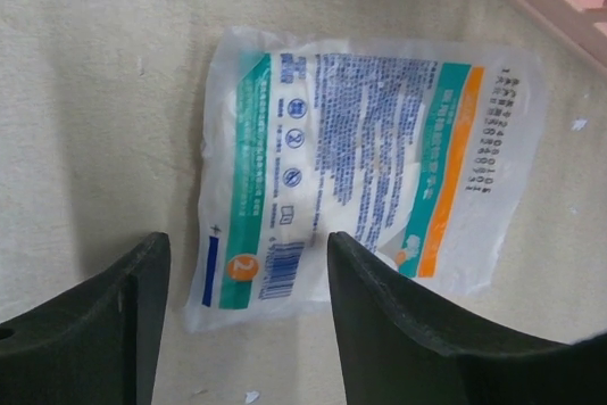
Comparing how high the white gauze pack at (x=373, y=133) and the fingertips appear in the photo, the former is higher.
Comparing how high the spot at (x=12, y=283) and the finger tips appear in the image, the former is lower.
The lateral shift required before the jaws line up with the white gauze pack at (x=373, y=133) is 3.9 cm right.
